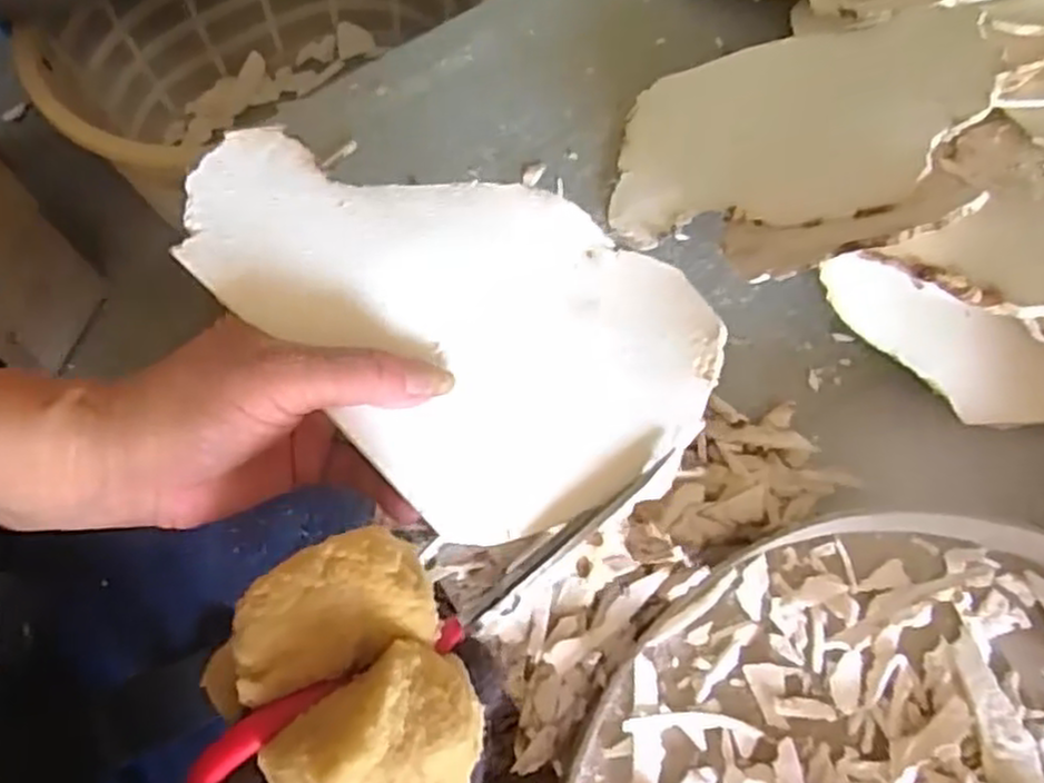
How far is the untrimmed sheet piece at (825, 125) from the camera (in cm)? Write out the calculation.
Opposite edges: (616, 165), (993, 86)
Physical size ≈ 19.7 cm
Size in the image = √((993 - 616)² + (165 - 86)²) = 385 px
Focal length ≈ 810 px
Distance from the camera = focal length · physical size / size in the image = 810 · 19.7 / 385 = 41.4 cm
